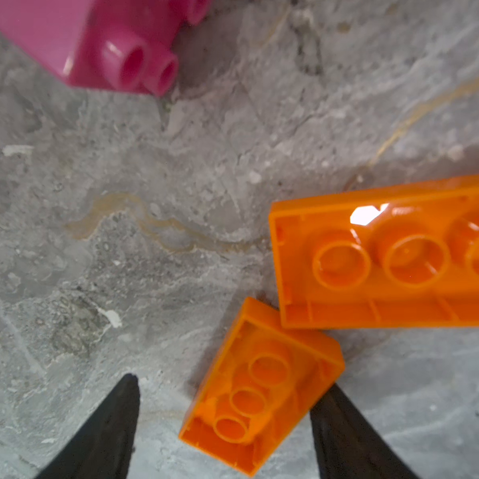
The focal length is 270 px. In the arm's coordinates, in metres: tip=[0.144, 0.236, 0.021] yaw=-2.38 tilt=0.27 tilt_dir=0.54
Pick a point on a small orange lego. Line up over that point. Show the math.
Small orange lego: pixel (261, 389)
Spot straight below the gripper: (216, 387)
Offset right in the picture ≈ 0.015 m
Offset up in the picture ≈ 0.009 m
Picture right, in the arm's axes = (cos(yaw), sin(yaw)) = (cos(-2.38), sin(-2.38)) = (-0.724, -0.690)
Picture up, in the arm's axes = (-sin(yaw), cos(yaw)) = (0.690, -0.724)
Move = offset right × picture right + offset up × picture up = 0.015 × (-0.724, -0.690) + 0.009 × (0.690, -0.724) = (-0.005, -0.017) m
Goal = tip + move = (0.144, 0.236) + (-0.005, -0.017) = (0.139, 0.219) m
Length of the move = √((-0.005)² + (-0.017)²) = 0.018 m
Lined up before the move (within 0.02 m)? 0.018 < 0.02, so yes
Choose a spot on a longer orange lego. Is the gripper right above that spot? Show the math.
Longer orange lego: pixel (436, 256)
Spot straight below the gripper: (216, 387)
Offset right in the picture ≈ 0.052 m
Offset up in the picture ≈ 0.056 m
Picture right, in the arm's axes = (cos(yaw), sin(yaw)) = (cos(-2.38), sin(-2.38)) = (-0.724, -0.690)
Picture up, in the arm's axes = (-sin(yaw), cos(yaw)) = (0.690, -0.724)
Move = offset right × picture right + offset up × picture up = 0.052 × (-0.724, -0.690) + 0.056 × (0.690, -0.724) = (0.001, -0.076) m
Goal = tip + move = (0.144, 0.236) + (0.001, -0.076) = (0.145, 0.160) m
Length of the move = √(0.001² + (-0.076)²) = 0.076 m
Lined up (within 0.02 m)? 0.076 ≥ 0.02, so no
